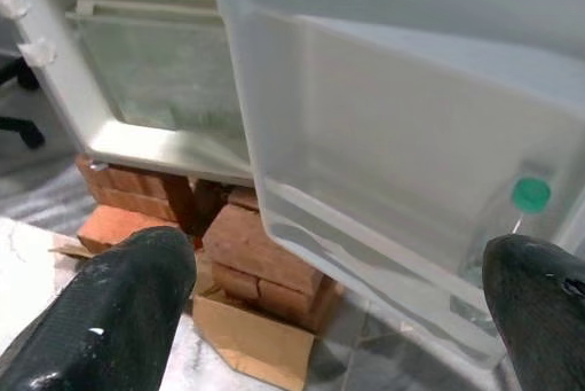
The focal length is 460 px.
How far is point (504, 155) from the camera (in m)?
0.406
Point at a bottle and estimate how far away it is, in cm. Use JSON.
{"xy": [515, 213], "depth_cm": 42.8}
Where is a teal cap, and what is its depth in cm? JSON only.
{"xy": [530, 194], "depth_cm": 40.0}
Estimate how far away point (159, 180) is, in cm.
90.8
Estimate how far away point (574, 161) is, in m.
0.352
